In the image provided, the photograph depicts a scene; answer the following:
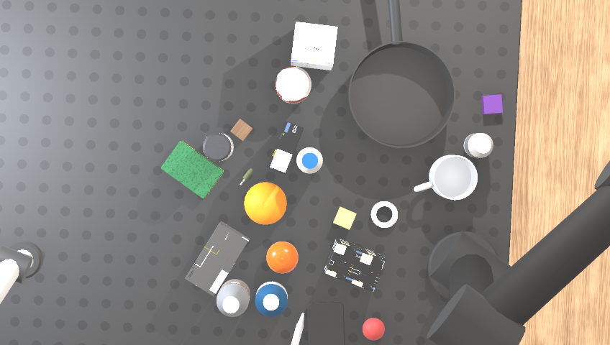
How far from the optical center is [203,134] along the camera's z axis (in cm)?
346.8

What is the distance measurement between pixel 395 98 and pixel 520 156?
77.9cm

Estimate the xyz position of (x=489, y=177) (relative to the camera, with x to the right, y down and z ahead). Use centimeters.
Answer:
(35.5, 0.9, 347.3)

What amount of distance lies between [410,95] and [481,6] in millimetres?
220

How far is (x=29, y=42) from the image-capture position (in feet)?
11.362

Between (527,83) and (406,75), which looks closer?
(406,75)

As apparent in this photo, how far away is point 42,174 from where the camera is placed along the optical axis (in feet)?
11.375

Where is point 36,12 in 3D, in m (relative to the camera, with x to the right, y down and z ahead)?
(-0.516, -0.307, 3.462)

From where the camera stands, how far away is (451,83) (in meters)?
3.379

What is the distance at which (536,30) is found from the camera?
4.162m

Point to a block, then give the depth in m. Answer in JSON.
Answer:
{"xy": [241, 129], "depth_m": 3.437}

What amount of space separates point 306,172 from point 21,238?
0.572m

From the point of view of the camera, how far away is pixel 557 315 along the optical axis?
4172 mm

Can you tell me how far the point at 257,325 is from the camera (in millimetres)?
3474

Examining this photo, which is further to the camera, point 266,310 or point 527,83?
point 527,83

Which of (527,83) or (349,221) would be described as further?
(527,83)

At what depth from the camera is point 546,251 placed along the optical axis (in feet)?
9.312

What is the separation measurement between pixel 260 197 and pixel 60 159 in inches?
15.75
